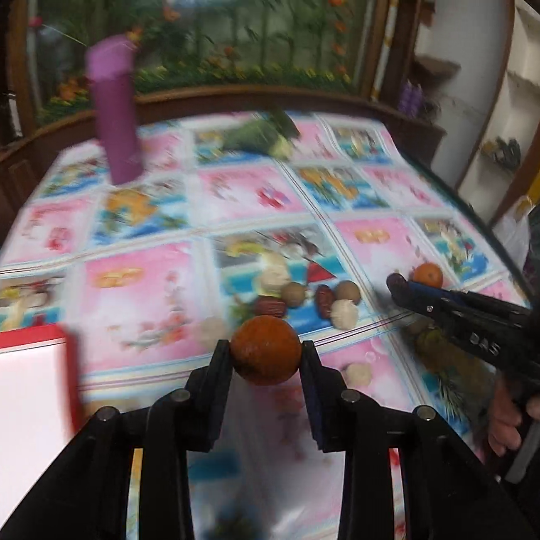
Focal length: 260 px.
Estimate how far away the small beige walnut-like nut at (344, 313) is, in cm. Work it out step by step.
Real size ≈ 2.4 cm
Edges: (344, 299), (344, 329)
Size in pixels = 329 − 299 = 30 px
Depth = focal length × real size ÷ size in pixels = 260 × 2.4 ÷ 30 = 20.8 cm
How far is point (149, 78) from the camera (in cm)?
81.4
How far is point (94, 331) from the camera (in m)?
0.18
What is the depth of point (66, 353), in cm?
14.4
